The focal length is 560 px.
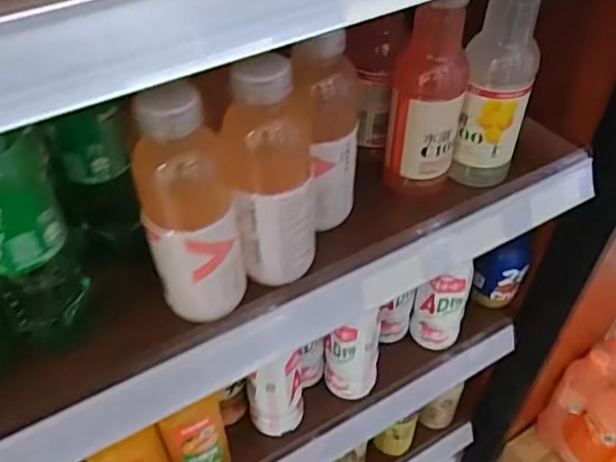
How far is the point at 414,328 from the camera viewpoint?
79.9cm

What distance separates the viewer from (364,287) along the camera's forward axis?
0.49 metres

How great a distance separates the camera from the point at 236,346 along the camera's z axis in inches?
17.78

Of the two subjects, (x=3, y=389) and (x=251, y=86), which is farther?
(x=3, y=389)

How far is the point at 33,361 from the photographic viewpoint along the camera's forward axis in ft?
1.45

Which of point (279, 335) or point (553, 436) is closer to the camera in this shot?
point (279, 335)

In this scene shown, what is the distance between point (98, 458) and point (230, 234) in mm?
288

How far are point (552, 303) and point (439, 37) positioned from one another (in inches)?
22.42

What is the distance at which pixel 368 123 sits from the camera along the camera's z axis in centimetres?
56.2

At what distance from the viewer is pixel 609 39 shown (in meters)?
0.59

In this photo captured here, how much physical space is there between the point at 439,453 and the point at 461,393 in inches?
6.35

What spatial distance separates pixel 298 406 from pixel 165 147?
456mm

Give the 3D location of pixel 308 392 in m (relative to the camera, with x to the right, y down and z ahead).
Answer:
(0.001, 0.213, 0.742)

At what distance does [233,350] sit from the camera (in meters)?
0.45

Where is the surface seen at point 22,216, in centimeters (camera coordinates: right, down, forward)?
(-17.3, -0.9, 33.4)

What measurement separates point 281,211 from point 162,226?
86 mm

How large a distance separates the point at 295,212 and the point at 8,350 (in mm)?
251

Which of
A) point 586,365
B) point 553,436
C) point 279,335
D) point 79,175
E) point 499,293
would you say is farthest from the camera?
point 553,436

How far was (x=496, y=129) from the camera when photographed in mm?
524

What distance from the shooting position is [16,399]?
42.5cm

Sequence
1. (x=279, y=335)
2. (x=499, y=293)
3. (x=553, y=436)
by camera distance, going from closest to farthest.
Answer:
(x=279, y=335) < (x=499, y=293) < (x=553, y=436)

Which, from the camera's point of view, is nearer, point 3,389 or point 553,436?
point 3,389

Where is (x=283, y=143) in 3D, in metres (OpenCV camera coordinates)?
(-0.017, -0.061, 0.390)
